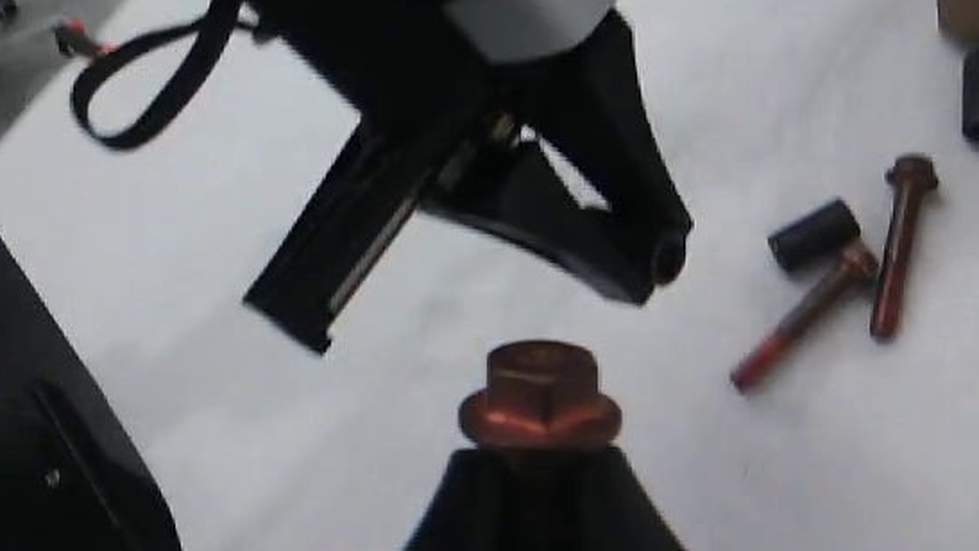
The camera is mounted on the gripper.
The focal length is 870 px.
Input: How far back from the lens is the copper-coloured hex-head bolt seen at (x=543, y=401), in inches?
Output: 4.0 in.
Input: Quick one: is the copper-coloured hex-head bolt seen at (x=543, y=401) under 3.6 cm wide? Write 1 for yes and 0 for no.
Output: 1
